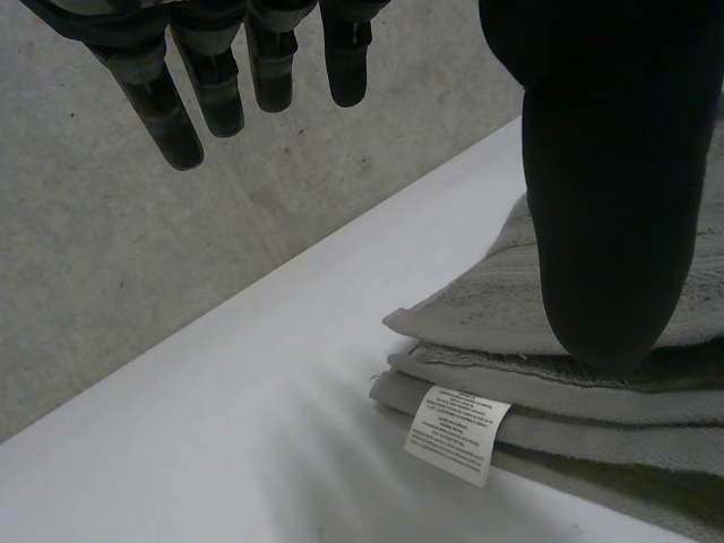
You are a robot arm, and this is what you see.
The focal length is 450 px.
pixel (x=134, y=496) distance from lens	36.9 cm.
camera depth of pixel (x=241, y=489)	32.4 cm.
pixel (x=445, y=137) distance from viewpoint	82.9 cm.
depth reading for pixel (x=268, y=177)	69.4 cm.
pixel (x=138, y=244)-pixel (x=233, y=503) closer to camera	Pixel (x=233, y=503).
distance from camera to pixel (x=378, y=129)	76.7 cm.
